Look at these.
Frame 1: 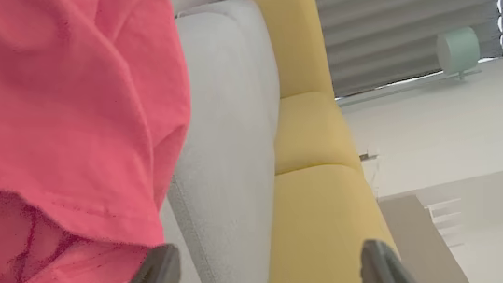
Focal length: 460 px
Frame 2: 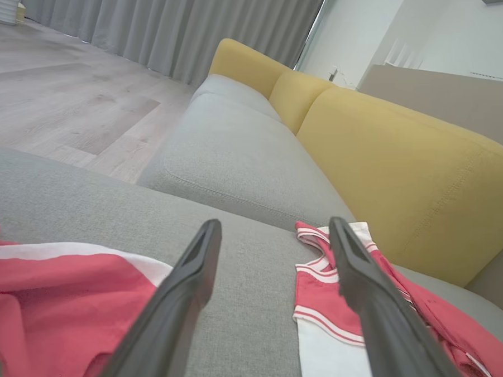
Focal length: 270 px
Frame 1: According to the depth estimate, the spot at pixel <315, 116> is two hundred thirty-two centimetres from the camera.
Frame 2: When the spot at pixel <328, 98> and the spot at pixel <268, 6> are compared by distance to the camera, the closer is the spot at pixel <328, 98>.
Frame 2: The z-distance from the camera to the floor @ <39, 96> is one hundred forty-five centimetres.
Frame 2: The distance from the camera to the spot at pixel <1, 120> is one hundred eleven centimetres.
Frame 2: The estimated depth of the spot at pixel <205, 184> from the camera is fifty-seven centimetres.
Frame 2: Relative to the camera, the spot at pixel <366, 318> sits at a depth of seven centimetres.
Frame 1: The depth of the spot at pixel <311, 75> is two hundred eighty-nine centimetres.
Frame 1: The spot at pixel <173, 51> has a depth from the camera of twenty-five centimetres.
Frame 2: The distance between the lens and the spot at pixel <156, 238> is thirty-one centimetres.
